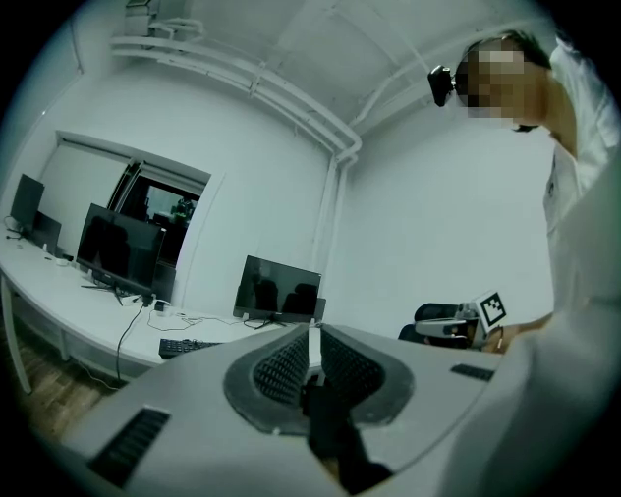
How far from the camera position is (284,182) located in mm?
1422

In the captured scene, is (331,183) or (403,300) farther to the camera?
(331,183)

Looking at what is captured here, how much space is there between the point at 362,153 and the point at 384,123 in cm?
65.8

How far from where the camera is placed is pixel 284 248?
135.4cm

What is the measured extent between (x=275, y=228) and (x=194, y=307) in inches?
36.53

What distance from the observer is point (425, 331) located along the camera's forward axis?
216 mm

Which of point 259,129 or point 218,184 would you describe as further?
point 259,129

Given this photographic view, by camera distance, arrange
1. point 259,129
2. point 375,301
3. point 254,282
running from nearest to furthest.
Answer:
point 254,282, point 375,301, point 259,129

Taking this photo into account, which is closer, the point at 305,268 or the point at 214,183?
the point at 214,183

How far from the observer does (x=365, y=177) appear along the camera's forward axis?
172.3cm

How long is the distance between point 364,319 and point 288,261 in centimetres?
86.4

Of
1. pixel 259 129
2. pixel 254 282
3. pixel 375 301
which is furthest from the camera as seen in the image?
pixel 259 129

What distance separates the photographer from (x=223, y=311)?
986 millimetres

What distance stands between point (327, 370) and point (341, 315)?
143.6cm

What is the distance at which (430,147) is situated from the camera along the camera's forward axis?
43.52 inches

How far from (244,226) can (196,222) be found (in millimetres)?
377

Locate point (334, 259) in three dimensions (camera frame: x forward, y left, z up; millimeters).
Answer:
(1591, -262, -124)

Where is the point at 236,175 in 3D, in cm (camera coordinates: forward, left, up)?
(114.8, 65.3, 64.6)

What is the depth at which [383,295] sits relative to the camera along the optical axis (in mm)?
1130

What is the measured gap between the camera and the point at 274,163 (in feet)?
4.504

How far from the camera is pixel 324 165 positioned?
1776 mm

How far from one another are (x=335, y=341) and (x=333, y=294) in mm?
1503

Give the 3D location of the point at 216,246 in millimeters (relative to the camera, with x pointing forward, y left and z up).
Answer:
(1023, 717, 19)
